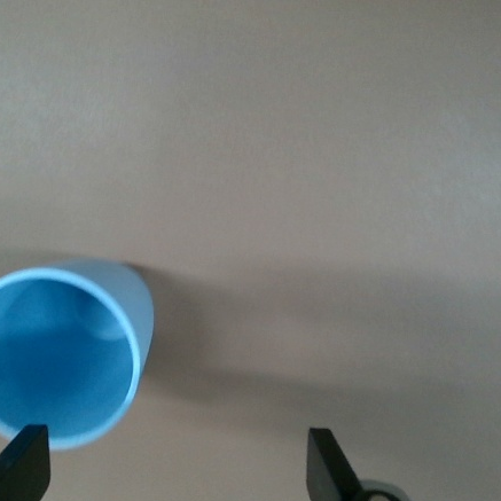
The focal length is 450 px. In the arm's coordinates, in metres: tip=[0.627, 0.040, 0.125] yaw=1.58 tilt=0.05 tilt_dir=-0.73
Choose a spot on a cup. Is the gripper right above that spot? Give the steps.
Cup: at (56, 350)
Going straight down, the gripper lands at: (200, 337)
Error right in the image ≈ -0.083 m
Error up in the image ≈ 0.002 m
Image right, in the arm's axes = (cos(yaw), sin(yaw)) = (cos(1.58), sin(1.58)) = (-0.009, 1.000)
Image up, in the arm's axes = (-sin(yaw), cos(yaw)) = (-1.000, -0.009)
Move = error right · image right + error up · image up = -0.083 · (-0.009, 1.000) + 0.002 · (-1.000, -0.009) = (-0.001, -0.083) m
Goal = tip + move = (0.627, 0.040) + (-0.001, -0.083) = (0.626, -0.043) m
Length of the move = √((-0.001)² + (-0.083)²) = 0.083 m
Lined up (within 0.02 m)? 0.083 ≥ 0.02, so no
